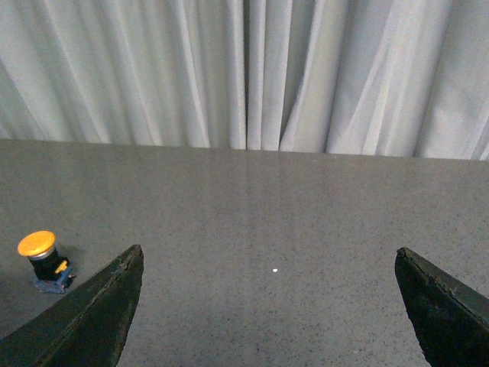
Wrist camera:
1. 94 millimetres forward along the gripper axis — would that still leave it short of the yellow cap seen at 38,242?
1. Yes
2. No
1. Yes
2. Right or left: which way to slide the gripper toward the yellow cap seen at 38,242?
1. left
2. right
1. left
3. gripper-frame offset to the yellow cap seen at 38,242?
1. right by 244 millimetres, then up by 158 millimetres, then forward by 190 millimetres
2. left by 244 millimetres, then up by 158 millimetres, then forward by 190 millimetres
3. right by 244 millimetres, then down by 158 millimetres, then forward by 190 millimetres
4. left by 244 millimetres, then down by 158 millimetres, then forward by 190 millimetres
4. left by 244 millimetres, then down by 158 millimetres, then forward by 190 millimetres
